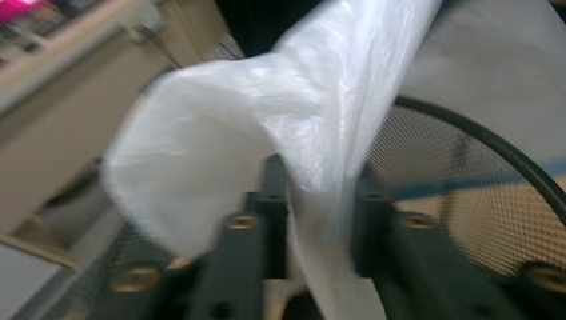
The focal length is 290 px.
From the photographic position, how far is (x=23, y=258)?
45.39 inches

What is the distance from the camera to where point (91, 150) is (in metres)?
1.277

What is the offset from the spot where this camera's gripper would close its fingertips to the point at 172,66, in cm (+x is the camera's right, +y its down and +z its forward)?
(-57.1, -48.3, 134.5)

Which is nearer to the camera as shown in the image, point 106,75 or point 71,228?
point 106,75

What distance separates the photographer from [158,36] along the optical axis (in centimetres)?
135.0

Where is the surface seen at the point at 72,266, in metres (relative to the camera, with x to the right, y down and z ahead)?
(-0.963, 0.483, 1.309)

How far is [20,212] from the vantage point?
1.137 meters

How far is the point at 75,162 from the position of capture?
1.237 meters

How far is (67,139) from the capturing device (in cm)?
118.7

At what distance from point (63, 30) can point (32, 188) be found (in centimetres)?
66.6

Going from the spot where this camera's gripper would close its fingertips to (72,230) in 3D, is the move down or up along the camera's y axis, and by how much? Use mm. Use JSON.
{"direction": "down", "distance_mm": 356}

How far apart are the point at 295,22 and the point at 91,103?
0.939 metres

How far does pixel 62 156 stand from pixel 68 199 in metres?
0.619

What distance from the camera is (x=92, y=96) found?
1214 mm

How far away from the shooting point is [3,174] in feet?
3.473

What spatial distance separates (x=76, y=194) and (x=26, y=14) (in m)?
0.939

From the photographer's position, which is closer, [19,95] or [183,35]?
[19,95]

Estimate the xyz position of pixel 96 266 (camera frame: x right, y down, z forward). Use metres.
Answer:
(-0.838, 0.475, 1.286)

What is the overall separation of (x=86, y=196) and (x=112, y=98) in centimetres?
69.9

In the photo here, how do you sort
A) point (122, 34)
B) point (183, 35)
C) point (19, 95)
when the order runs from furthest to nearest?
point (183, 35)
point (122, 34)
point (19, 95)

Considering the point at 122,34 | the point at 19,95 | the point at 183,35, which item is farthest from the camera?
the point at 183,35

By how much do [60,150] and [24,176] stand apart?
0.153 metres

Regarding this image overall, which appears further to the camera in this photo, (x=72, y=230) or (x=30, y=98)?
(x=72, y=230)

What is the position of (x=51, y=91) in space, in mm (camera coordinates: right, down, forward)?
(-886, -262, 1094)

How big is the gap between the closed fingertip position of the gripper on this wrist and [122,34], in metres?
1.426

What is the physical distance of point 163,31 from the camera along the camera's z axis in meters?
1.361
